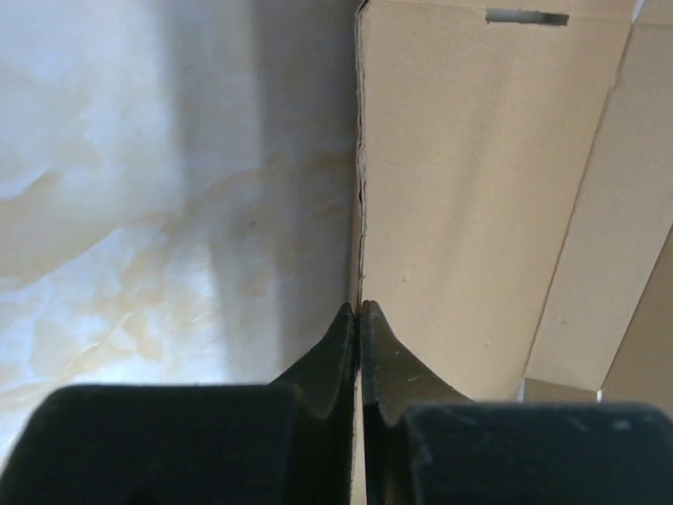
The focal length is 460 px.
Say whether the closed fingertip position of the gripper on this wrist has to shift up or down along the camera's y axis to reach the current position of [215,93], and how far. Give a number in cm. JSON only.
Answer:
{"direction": "up", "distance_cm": 7.1}

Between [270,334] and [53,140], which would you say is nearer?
[53,140]

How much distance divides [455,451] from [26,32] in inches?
5.54

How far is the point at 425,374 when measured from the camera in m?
0.08

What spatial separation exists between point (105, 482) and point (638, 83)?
0.29 meters

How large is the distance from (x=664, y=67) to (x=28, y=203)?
283 mm

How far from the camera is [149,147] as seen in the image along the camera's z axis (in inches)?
5.66

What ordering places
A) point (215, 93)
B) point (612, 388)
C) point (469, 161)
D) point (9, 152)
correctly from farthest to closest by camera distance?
point (612, 388) > point (469, 161) > point (215, 93) > point (9, 152)

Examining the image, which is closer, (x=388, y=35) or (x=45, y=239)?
(x=45, y=239)

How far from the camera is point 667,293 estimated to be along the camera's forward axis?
10.60 inches

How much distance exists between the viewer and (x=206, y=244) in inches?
6.53

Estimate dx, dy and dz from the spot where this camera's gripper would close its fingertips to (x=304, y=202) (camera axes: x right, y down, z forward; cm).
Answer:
(-2.1, -3.9, 3.4)

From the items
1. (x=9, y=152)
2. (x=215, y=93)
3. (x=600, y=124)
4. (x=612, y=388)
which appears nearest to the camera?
(x=9, y=152)

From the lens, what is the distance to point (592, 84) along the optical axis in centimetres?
23.2

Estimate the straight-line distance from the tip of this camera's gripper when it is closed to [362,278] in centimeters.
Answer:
6.2

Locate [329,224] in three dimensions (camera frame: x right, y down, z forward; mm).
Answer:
(-3, -12, 194)

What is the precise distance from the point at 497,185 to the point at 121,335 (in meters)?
0.19

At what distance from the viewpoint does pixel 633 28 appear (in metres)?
0.22

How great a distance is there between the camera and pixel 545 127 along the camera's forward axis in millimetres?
236

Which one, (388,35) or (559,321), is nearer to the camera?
(388,35)

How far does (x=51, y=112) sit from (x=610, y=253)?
0.978ft

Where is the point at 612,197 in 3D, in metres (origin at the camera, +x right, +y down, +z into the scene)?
(0.167, -0.033, 0.264)

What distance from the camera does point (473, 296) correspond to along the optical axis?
268 mm

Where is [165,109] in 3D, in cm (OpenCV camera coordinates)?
(-5.2, -4.4, 14.2)

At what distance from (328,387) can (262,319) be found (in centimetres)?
11.5

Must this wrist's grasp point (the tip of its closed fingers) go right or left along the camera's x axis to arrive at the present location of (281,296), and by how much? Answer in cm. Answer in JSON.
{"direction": "left", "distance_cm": 3.1}

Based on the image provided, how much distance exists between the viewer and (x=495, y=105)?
21.6 cm
